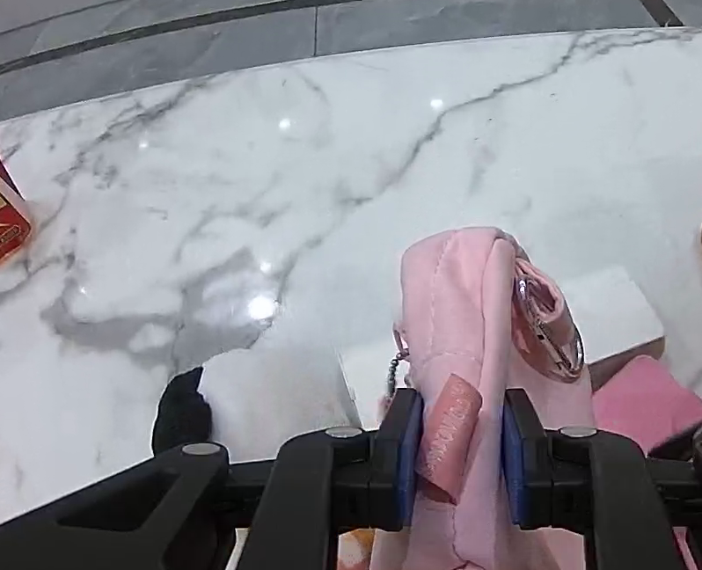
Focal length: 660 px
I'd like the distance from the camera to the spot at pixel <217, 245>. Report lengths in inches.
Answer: Approx. 15.4 inches
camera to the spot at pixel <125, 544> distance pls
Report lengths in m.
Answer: Approx. 0.071 meters
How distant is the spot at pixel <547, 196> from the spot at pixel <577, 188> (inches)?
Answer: Approx. 0.8 inches
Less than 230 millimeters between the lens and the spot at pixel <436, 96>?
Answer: No
